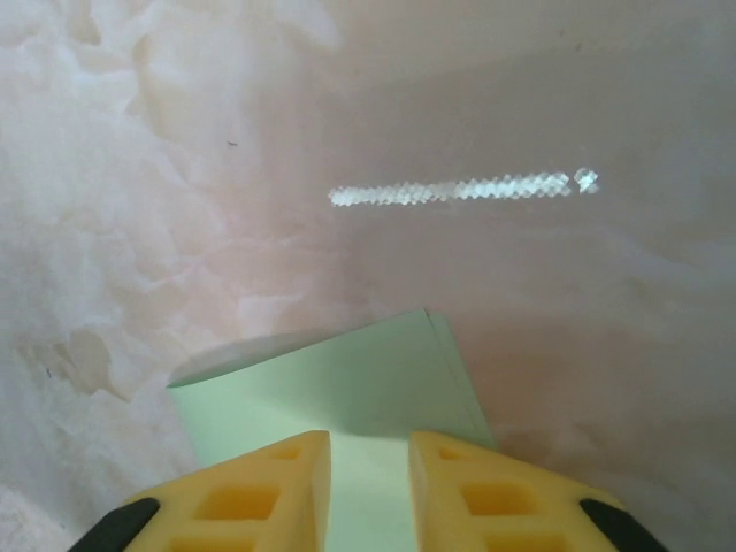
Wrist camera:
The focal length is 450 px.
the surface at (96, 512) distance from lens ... 20 centimetres
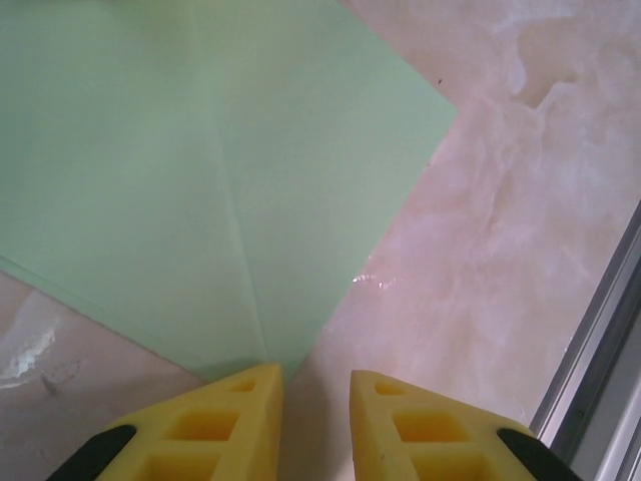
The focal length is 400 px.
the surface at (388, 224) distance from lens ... 11 centimetres
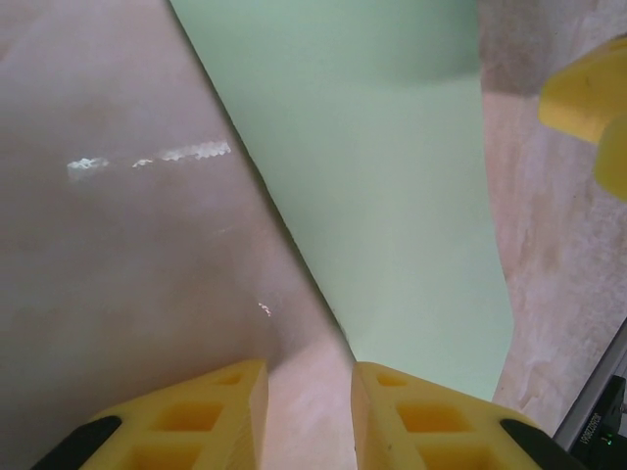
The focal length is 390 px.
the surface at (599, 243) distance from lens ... 29 centimetres
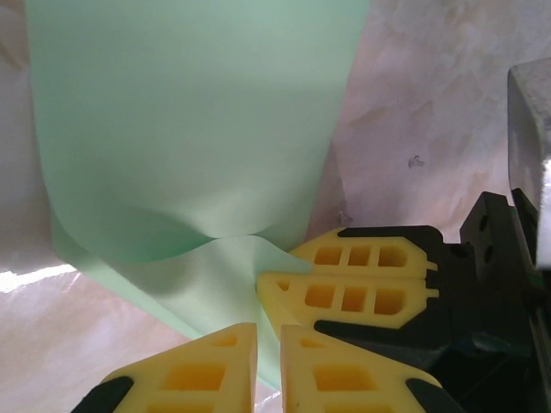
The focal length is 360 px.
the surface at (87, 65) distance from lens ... 9 centimetres
